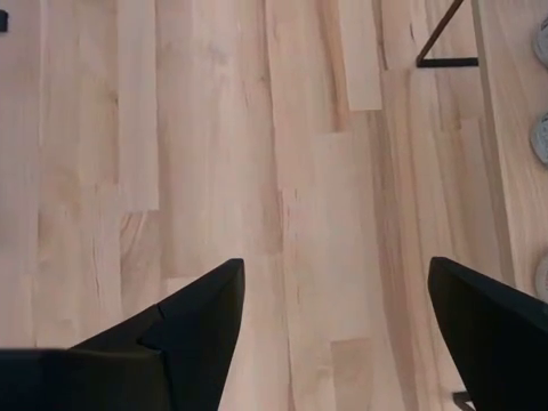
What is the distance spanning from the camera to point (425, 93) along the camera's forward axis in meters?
0.45

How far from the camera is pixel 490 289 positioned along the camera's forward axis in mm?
79

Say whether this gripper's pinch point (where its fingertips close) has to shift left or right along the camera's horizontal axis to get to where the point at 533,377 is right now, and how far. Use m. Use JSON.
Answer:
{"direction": "right", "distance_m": 0.026}

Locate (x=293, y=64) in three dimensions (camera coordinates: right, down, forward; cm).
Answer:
(2.6, -17.5, 46.2)

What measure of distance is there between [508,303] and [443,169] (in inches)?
15.87

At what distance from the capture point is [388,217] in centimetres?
43.1

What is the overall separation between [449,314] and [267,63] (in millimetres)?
428

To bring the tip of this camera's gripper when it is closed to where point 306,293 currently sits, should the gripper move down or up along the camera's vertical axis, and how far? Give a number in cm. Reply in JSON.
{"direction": "down", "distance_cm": 8.2}

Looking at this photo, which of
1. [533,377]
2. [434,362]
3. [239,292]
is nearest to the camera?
[533,377]

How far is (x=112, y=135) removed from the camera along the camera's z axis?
0.46 meters

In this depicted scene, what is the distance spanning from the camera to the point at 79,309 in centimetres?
43.2

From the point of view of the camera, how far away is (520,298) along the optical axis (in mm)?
74

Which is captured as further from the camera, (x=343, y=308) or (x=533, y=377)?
(x=343, y=308)

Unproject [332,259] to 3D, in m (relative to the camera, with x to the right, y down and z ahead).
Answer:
(0.069, 0.063, 0.427)

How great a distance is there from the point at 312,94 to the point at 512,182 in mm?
254

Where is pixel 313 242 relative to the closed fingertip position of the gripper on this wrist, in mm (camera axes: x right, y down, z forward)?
(26, 24, 323)

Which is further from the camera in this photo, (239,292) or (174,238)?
(174,238)

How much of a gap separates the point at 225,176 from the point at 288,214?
0.09m

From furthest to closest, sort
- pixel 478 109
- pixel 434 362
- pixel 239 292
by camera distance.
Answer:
pixel 478 109, pixel 434 362, pixel 239 292

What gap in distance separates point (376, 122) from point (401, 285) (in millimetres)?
198

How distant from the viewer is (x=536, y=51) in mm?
295

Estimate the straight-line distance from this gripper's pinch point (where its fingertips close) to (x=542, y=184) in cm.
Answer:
26.7

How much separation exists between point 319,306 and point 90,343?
0.38m

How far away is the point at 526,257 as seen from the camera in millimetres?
275

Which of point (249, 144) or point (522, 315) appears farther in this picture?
point (249, 144)

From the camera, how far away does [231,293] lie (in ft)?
0.30

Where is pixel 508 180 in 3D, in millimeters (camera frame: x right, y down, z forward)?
(190, -20, 285)
